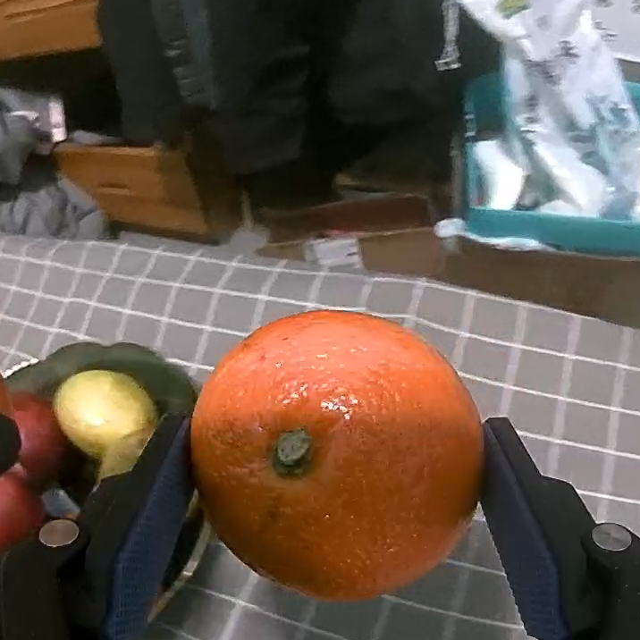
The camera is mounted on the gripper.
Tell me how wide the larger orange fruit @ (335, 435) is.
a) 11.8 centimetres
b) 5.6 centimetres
b
